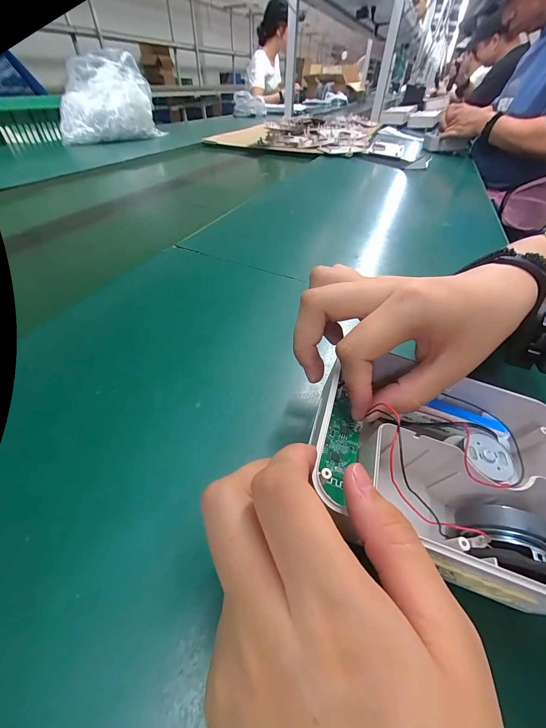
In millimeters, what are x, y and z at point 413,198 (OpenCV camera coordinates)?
(456, -539, 909)

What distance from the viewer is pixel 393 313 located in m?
0.131

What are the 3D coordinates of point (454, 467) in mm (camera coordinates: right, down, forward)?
(89, 51, 137)

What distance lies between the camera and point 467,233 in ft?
3.135

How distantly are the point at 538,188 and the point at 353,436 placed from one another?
1153mm

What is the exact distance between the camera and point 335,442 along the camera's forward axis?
6.11 inches

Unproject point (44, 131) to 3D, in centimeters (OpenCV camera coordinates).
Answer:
(-72.0, -73.1, 87.9)

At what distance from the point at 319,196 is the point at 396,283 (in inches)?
34.27

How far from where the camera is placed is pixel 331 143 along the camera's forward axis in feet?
2.721

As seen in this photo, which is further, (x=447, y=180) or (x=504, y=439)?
(x=447, y=180)

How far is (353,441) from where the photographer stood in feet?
0.515

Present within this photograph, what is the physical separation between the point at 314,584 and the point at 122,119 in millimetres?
1213

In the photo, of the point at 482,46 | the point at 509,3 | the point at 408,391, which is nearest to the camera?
the point at 408,391

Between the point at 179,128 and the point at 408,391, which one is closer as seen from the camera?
the point at 408,391

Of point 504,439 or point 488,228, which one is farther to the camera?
point 488,228

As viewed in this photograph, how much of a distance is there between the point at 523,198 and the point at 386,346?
1126 millimetres

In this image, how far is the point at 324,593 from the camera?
6.9 centimetres

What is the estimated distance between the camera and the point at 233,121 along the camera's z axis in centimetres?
155.1

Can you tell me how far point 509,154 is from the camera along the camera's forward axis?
2.674ft

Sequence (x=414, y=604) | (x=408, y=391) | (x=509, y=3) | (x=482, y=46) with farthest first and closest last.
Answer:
1. (x=482, y=46)
2. (x=509, y=3)
3. (x=408, y=391)
4. (x=414, y=604)

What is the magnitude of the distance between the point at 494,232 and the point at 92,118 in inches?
51.81

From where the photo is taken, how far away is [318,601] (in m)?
0.068
